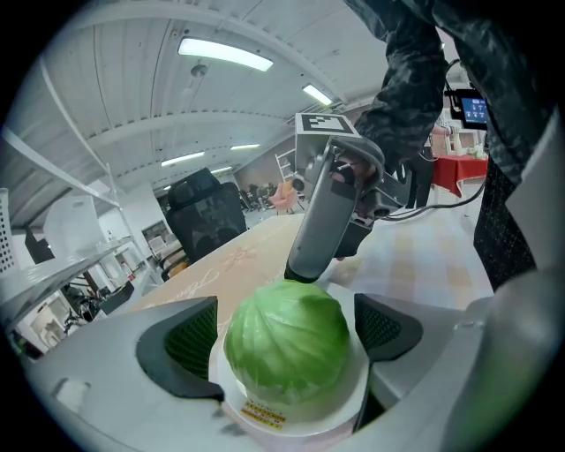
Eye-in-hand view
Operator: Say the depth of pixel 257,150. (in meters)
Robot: Roughly 4.447 meters from the viewpoint.
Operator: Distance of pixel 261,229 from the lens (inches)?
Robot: About 18.3 inches.
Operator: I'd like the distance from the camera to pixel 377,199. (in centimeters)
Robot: That's 11.8 centimeters.
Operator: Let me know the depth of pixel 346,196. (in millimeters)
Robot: Maybe 96 millimeters.
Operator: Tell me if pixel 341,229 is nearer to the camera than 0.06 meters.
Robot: No
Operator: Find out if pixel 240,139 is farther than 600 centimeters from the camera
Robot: No
